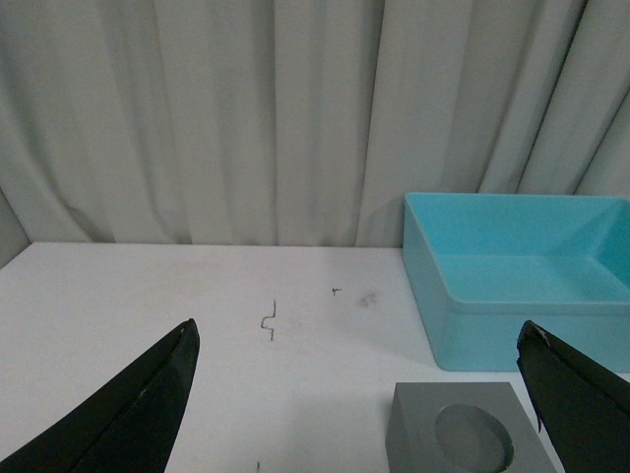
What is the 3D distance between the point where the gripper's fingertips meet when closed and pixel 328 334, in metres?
0.365

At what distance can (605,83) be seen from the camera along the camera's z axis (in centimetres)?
46.3

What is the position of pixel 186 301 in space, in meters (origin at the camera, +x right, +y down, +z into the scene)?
(-0.165, 0.076, 0.505)

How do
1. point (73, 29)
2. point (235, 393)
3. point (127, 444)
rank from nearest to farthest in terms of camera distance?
point (127, 444), point (235, 393), point (73, 29)

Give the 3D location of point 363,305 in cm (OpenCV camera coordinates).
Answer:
(6.2, 8.1, 50.0)

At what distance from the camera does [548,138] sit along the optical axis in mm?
505

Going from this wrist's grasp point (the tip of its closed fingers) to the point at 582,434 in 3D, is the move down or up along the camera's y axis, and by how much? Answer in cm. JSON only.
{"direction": "down", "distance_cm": 1.8}

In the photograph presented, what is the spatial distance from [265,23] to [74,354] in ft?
1.397

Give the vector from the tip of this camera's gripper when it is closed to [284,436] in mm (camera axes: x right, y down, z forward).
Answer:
(-35, 151, 246)

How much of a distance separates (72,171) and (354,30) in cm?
42.3

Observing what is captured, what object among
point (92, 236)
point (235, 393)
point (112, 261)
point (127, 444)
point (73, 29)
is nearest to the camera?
point (127, 444)

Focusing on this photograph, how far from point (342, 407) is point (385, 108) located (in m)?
0.339

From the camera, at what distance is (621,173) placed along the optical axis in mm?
536

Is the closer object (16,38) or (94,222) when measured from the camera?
(16,38)

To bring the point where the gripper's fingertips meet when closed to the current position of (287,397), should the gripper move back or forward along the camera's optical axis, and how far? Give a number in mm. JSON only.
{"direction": "forward", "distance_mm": 282}

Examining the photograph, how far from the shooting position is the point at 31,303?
500mm

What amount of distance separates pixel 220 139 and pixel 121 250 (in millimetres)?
248

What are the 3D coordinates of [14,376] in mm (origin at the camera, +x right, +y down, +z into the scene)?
(-310, 139, 402)

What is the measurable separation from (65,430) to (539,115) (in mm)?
580

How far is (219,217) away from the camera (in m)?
0.577

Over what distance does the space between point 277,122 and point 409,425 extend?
369 mm

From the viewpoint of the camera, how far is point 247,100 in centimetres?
48.2

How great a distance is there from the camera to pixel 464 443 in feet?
0.896

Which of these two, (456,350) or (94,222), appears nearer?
(456,350)

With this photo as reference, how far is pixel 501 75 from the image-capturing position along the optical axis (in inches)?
18.55

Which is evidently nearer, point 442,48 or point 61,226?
point 442,48

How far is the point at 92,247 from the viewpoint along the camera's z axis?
1.998 feet
